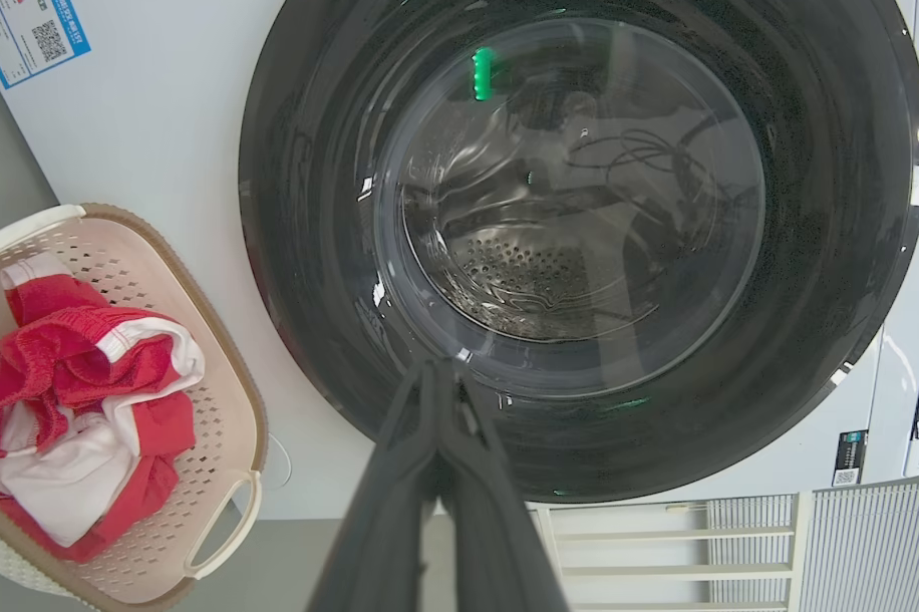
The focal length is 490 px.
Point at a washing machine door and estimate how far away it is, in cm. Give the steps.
Pixel: (812, 240)
Edges: (242, 220), (917, 220)
Span in pixels = 917 - 242 = 675 px
Physical span ~ 42.6 cm
Distance from the camera = focal length * physical span / span in pixels = 490 * 42.6 / 675 = 30.9 cm
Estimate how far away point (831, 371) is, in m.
0.325
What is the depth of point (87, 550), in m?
0.363
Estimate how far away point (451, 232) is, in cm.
39.4
